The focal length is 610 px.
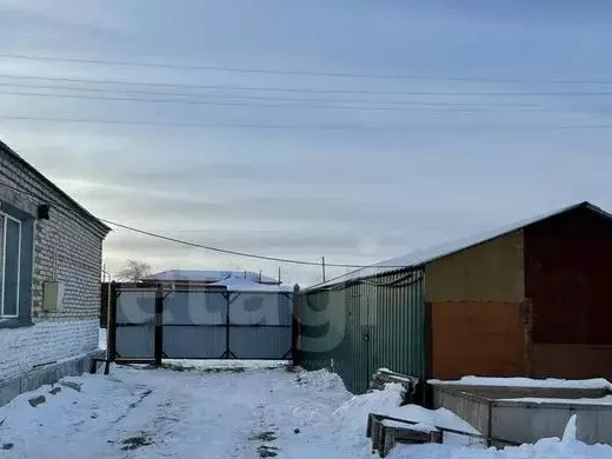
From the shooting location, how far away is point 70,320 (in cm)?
1196

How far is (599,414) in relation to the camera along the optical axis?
6.95 meters

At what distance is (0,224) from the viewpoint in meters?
8.23

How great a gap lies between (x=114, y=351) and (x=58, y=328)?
663cm

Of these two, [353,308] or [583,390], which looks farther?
[353,308]

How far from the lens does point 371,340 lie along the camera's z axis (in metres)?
11.9

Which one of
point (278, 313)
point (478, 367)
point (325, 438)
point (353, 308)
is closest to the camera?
point (325, 438)

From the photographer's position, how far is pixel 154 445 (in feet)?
23.4

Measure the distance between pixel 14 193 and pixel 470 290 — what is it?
22.7 feet

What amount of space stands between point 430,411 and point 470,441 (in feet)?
4.11

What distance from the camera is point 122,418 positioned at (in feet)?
29.0

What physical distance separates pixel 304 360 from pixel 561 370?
9268mm

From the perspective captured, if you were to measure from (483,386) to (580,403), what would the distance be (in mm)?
1636

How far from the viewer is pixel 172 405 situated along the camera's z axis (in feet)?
33.5

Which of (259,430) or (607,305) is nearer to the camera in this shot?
(259,430)

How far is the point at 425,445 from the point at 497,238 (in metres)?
4.25

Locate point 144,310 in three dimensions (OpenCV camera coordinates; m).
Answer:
(-4.80, 2.41, 17.65)

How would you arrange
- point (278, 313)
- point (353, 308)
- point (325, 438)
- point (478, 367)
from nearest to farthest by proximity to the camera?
1. point (325, 438)
2. point (478, 367)
3. point (353, 308)
4. point (278, 313)

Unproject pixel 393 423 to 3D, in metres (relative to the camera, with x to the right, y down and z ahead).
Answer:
(0.96, 2.16, 6.73)

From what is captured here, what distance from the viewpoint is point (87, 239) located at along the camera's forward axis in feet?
45.9

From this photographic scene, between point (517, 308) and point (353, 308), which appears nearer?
point (517, 308)

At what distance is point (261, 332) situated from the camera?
1864 centimetres

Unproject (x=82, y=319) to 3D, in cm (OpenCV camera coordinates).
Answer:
(-498, 202, 1318)
